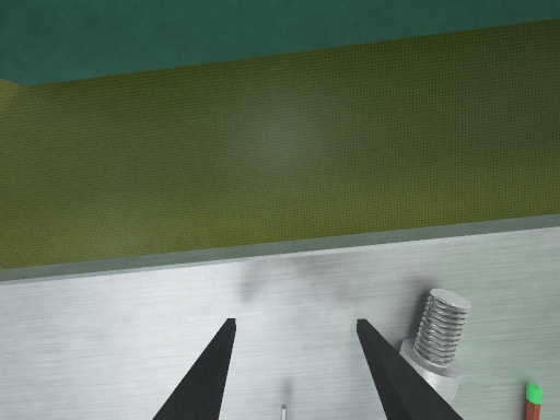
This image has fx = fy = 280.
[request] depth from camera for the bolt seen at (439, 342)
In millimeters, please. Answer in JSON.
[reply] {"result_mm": 148}
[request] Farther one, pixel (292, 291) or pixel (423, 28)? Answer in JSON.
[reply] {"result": "pixel (423, 28)"}
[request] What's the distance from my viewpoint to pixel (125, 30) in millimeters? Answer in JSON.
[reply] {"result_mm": 593}
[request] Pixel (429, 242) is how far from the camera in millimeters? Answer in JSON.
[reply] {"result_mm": 163}
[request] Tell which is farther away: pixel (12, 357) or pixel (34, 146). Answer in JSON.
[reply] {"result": "pixel (34, 146)"}
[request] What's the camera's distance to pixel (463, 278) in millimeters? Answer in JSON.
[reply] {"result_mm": 166}
